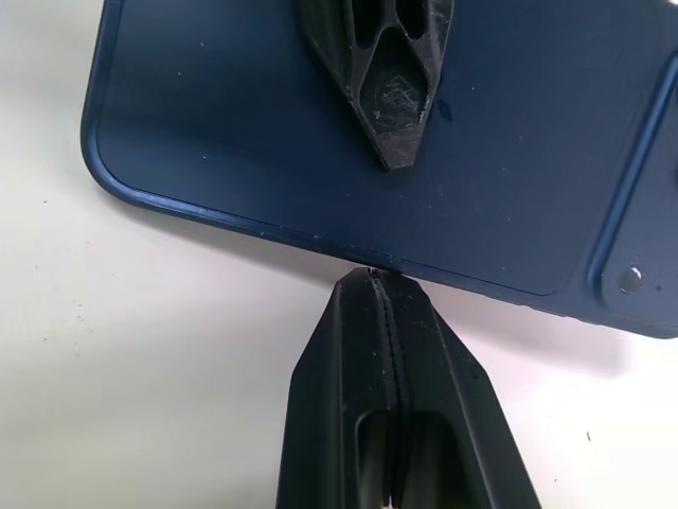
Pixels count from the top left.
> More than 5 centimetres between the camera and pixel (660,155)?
yes
